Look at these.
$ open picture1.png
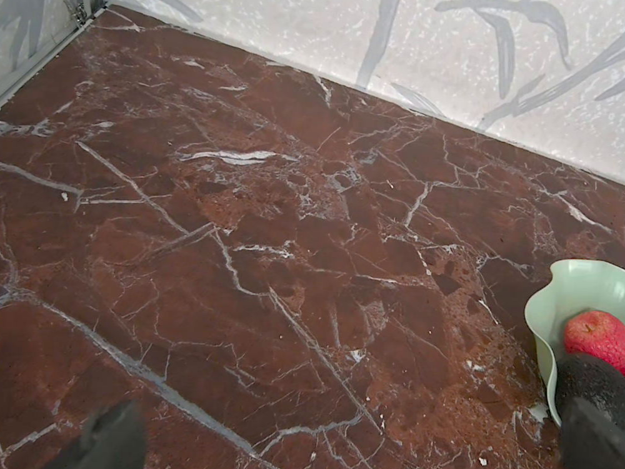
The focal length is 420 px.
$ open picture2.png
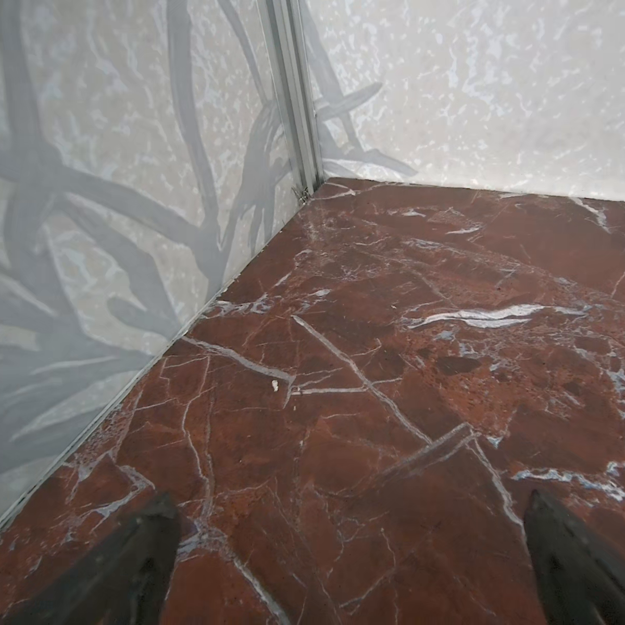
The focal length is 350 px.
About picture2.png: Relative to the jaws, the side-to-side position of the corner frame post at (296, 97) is 0.060 meters to the left.
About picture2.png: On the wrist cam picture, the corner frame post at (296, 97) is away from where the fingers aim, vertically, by 0.113 meters up.
